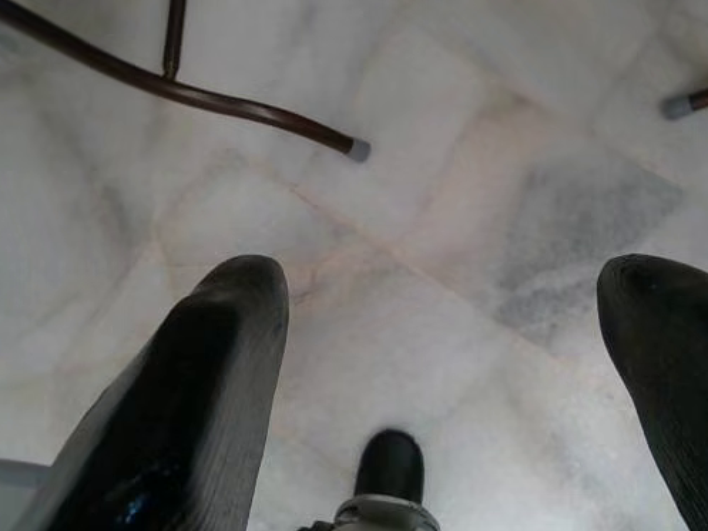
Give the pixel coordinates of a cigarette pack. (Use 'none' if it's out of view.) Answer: none
Find the distance between point (x=671, y=249) and the camera. Tell me briefly. Answer: About 65 cm from the camera.
Compute the norm of the vector from point (x=557, y=416) to point (x=687, y=157). Tell me briefly. Answer: 34 cm
